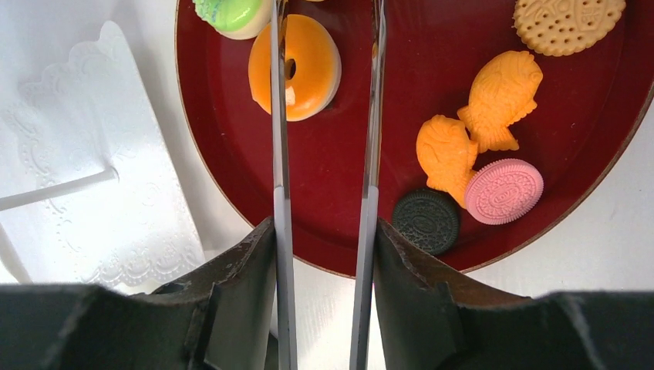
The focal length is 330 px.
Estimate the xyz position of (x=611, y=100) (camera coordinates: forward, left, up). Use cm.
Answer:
(17.7, -15.2, 4.5)

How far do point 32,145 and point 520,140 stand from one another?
20.98 inches

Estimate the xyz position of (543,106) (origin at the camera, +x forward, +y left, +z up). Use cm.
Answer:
(19.4, -12.6, 4.6)

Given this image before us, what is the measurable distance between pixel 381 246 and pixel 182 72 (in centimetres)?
23.4

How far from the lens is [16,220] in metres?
0.485

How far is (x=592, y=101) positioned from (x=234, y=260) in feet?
0.681

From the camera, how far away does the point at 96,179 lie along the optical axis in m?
0.348

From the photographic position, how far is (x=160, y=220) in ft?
1.153

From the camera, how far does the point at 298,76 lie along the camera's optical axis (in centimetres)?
21.2

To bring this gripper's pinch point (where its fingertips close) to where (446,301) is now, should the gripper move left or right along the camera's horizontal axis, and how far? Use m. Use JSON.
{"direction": "right", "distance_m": 0.023}

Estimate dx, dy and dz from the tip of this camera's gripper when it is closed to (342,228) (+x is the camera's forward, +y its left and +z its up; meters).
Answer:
(0.118, -0.012, -0.018)

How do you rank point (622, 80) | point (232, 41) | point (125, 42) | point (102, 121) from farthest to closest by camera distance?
point (102, 121), point (125, 42), point (232, 41), point (622, 80)

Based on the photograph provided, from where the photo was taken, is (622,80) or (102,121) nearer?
(622,80)

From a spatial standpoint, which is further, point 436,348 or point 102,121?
point 102,121

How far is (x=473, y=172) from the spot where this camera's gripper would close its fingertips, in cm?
11.3

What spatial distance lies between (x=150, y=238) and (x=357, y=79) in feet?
0.937

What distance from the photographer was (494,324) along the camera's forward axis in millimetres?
46

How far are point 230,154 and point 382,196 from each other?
0.137 metres

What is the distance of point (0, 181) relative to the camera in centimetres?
47.2

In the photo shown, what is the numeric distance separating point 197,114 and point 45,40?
0.238 metres

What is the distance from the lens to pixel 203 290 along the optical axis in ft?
0.235

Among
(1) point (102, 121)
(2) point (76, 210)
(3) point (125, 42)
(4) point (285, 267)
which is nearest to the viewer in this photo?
(4) point (285, 267)

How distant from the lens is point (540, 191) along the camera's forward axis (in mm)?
195

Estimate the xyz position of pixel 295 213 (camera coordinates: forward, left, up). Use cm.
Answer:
(28.1, 2.9, -2.4)

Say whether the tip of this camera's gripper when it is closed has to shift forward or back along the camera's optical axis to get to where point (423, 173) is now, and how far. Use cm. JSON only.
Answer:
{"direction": "forward", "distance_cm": 8.1}

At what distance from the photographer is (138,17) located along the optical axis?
0.987 ft

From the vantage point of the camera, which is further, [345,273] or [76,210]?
[76,210]
